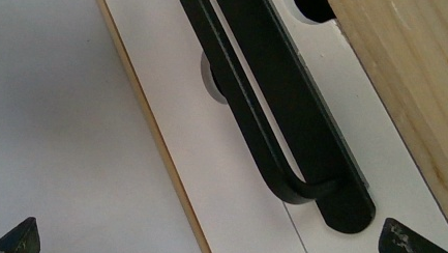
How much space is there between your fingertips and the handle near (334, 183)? 0.10 m
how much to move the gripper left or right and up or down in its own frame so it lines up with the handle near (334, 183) 0.06 m right and 0.04 m down
